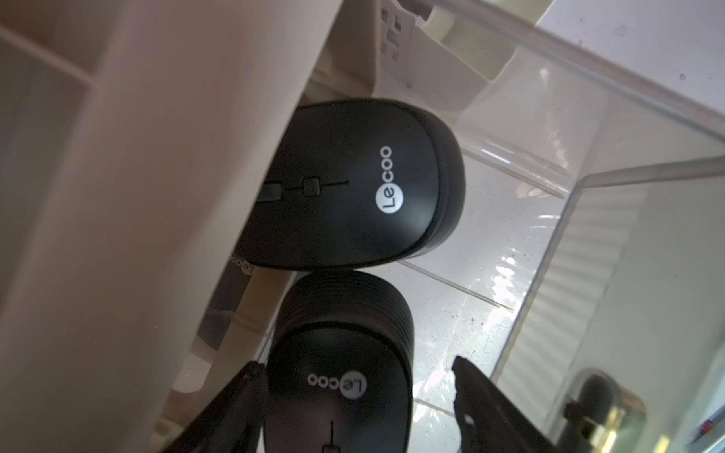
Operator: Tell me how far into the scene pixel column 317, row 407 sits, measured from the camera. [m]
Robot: 0.097 m from the camera.
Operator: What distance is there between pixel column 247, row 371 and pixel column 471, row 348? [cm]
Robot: The distance is about 26.0 cm.
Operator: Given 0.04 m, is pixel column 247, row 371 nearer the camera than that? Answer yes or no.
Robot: No
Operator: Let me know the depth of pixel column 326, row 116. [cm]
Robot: Depth: 9.3 cm.
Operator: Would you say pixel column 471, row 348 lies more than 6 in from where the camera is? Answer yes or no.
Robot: Yes
